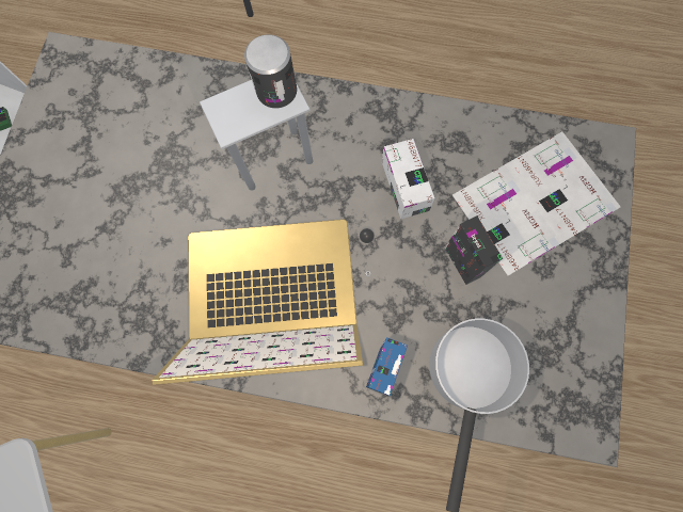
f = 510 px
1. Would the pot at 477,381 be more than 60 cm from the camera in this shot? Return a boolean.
true
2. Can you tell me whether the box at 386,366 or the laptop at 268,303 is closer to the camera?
the box
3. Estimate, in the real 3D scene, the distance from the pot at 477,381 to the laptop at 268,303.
44.6 cm
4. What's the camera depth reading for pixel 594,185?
109.6 cm
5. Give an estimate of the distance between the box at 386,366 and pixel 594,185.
64.2 cm
